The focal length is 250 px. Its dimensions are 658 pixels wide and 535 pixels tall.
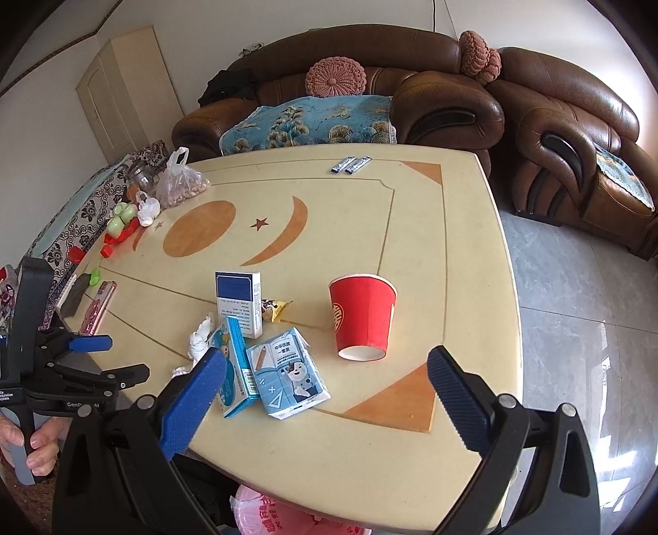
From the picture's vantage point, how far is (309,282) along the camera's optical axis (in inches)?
14.66

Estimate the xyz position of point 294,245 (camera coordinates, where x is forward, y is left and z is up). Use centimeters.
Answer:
(42.7, 5.4, 5.5)

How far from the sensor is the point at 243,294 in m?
0.30

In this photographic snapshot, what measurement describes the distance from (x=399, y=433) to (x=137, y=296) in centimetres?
53.8

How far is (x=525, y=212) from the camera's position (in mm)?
951

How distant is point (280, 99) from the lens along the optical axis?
53.84 inches

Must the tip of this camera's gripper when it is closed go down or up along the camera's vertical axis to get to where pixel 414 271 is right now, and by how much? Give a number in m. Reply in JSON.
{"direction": "up", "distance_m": 0.046}

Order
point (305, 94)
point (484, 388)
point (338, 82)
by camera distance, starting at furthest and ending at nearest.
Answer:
point (305, 94)
point (338, 82)
point (484, 388)

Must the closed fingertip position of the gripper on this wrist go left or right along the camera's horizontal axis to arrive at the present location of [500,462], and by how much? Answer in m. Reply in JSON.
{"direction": "right", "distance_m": 0.044}

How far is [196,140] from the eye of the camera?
126.8 centimetres

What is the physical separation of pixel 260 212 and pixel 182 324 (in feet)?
0.91

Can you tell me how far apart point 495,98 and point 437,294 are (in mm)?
1339

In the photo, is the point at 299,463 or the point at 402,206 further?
the point at 402,206

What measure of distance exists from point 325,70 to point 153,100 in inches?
75.82

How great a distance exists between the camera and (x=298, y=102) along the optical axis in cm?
116.4

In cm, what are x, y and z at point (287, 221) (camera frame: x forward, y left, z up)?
(47.3, 7.3, 10.8)

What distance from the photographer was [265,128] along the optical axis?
1.10m

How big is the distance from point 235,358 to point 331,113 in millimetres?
1158

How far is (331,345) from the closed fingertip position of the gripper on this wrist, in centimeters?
18.1

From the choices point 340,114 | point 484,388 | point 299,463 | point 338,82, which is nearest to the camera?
point 484,388

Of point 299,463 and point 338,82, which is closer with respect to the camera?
point 299,463

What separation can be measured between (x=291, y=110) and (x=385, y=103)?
0.49 m

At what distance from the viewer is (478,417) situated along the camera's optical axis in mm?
63

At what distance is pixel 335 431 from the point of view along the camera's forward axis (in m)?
0.24

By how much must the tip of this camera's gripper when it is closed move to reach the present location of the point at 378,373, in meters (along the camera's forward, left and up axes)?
(0.143, -0.060, -0.072)

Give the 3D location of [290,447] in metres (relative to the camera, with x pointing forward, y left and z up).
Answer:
(0.233, 0.039, -0.187)
